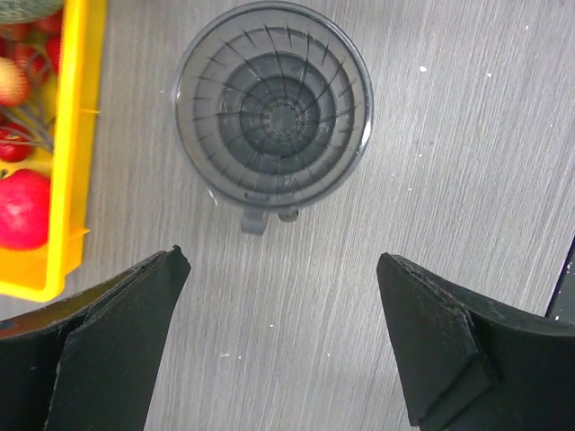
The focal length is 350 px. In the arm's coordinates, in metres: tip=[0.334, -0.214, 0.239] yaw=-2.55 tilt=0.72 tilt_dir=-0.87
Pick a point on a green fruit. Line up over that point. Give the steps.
Green fruit: pixel (22, 15)
Going straight down, the gripper lands at: (303, 200)
Offset right in the picture ≈ -0.200 m
Offset up in the picture ≈ 0.145 m
Picture right, in the arm's axes = (cos(yaw), sin(yaw)) = (cos(-2.55), sin(-2.55)) = (-0.830, -0.558)
Picture up, in the arm's axes = (-sin(yaw), cos(yaw)) = (0.558, -0.830)
Move = offset right · picture right + offset up · picture up = -0.200 · (-0.830, -0.558) + 0.145 · (0.558, -0.830) = (0.247, -0.009) m
New position = tip + move = (0.334, -0.214) + (0.247, -0.009) = (0.581, -0.223) m
Distance to move = √(0.247² + (-0.009)²) = 0.247 m
Lined up before moving (within 0.02 m)? 0.247 ≥ 0.02, so no
